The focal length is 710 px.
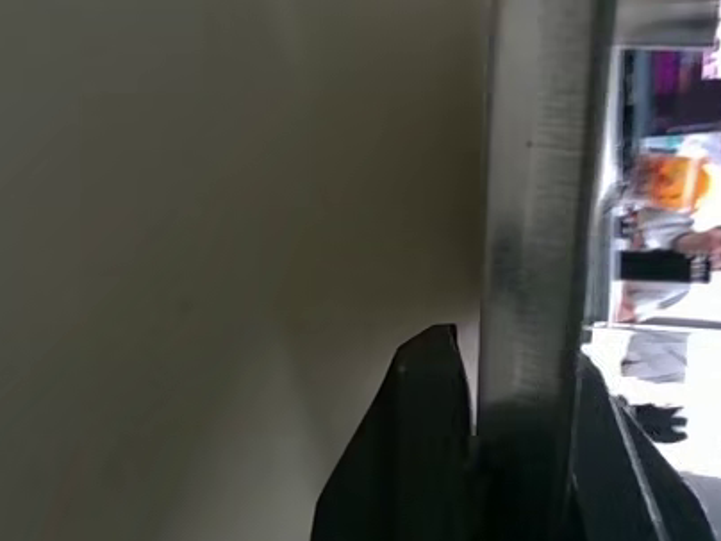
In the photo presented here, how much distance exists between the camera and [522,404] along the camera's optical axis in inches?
2.40

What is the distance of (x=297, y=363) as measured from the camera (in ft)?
0.351

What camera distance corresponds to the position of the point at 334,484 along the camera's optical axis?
0.068 meters

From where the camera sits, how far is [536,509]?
0.204 ft

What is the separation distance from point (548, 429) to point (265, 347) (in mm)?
52

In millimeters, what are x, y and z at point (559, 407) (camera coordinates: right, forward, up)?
(17, 60, -12)

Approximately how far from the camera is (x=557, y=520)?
0.203 ft

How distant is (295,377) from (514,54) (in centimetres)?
6.4

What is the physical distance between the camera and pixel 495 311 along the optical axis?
0.200 ft

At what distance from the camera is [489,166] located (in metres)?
0.061

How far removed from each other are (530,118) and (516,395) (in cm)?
2.4

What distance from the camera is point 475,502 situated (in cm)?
6.3

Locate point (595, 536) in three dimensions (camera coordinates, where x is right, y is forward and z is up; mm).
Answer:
(20, 58, -23)

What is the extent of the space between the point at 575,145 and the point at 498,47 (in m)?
0.010

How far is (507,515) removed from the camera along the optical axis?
63mm

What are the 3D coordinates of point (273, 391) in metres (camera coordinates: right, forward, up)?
(-0.012, 0.104, -0.018)
